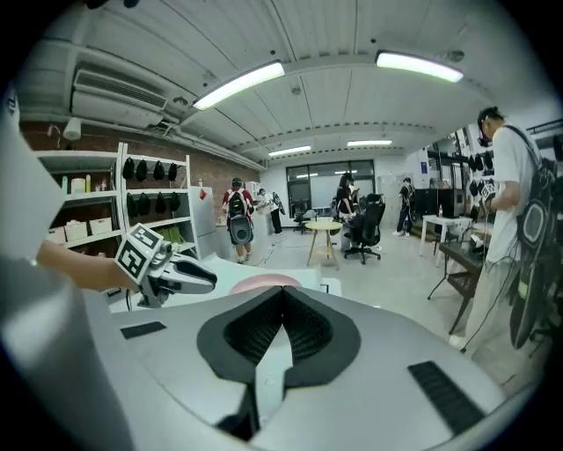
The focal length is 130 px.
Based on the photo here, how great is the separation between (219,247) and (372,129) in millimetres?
4491

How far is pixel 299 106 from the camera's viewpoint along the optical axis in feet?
6.769

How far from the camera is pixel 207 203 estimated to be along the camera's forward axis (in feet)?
7.279

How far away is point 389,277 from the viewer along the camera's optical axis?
1.567 metres

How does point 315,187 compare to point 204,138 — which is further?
point 315,187

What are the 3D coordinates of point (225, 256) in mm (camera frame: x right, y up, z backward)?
(-1257, -798, -2738)

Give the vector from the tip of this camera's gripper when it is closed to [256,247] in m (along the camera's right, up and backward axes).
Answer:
(-0.677, -0.658, -3.254)

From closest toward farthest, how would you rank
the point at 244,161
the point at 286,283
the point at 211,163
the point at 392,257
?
the point at 286,283, the point at 392,257, the point at 211,163, the point at 244,161

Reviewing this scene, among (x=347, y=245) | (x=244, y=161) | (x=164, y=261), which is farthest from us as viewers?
(x=244, y=161)

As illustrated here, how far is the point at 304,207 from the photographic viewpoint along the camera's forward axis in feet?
16.898

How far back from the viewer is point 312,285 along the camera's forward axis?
0.493 m

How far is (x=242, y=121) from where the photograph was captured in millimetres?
2415

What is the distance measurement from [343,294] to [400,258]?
155.3 centimetres

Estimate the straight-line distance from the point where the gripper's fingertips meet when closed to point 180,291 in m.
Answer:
0.212

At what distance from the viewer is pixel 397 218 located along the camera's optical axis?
12.396 feet

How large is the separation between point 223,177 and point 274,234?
2.439m

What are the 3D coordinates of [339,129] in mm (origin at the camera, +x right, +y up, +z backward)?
(1380, 2243, -2754)

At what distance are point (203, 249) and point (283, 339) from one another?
7.653 ft

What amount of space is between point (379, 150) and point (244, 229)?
207.95 inches

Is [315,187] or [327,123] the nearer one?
[327,123]

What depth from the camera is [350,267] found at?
2025 millimetres

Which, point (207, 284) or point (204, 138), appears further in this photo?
point (204, 138)

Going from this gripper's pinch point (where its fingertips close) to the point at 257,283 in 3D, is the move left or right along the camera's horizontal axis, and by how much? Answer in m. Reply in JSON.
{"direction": "left", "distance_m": 0.097}

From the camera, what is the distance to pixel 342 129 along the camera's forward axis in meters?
2.734

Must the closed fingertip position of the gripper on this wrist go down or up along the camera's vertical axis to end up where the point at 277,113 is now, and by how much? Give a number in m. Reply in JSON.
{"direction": "up", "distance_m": 2.226}

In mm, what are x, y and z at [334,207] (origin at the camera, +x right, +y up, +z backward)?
(1087, 272, -2679)

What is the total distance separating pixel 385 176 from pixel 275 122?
3889mm
